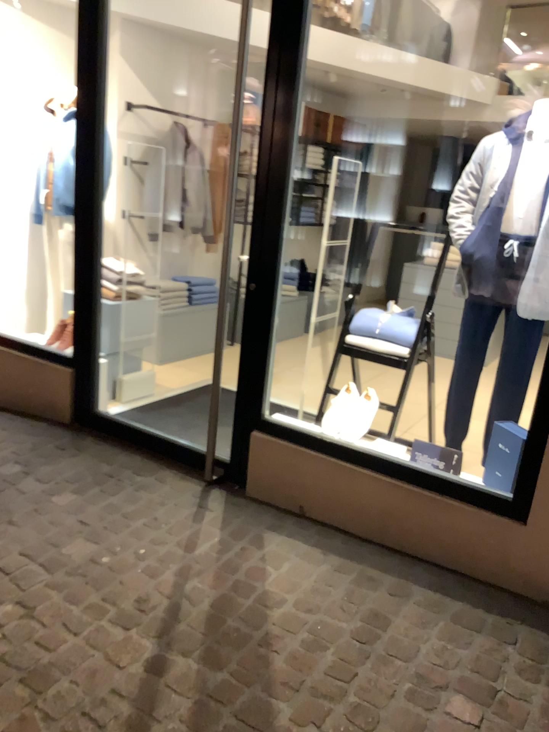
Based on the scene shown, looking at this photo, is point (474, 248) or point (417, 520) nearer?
point (417, 520)

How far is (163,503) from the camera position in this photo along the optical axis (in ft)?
8.80

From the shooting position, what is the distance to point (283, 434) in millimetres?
2713

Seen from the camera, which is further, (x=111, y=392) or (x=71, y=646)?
(x=111, y=392)

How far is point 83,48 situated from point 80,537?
221cm

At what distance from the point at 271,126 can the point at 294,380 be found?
103 inches

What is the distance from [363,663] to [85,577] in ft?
3.29

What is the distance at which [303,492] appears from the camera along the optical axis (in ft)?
8.63

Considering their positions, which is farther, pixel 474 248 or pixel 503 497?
pixel 474 248

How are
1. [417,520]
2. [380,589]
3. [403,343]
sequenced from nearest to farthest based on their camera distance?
[380,589] → [417,520] → [403,343]

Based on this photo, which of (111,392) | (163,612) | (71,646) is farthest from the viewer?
(111,392)

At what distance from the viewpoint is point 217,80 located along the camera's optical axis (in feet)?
16.2

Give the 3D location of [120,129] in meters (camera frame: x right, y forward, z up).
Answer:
(-1.08, 4.30, 1.61)

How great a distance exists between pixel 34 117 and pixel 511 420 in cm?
339

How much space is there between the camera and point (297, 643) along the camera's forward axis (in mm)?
1899

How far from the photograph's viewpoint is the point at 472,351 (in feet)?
8.91

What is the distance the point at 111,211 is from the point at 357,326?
7.46 ft

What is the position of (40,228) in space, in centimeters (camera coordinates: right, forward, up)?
(-146, 384, 81)

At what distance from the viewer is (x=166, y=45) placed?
4418 millimetres

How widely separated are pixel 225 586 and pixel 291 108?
5.97 ft

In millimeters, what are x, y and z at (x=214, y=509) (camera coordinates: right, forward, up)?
(-256, 2660, -656)

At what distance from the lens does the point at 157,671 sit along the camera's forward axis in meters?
1.77

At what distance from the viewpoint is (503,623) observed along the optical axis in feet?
6.70
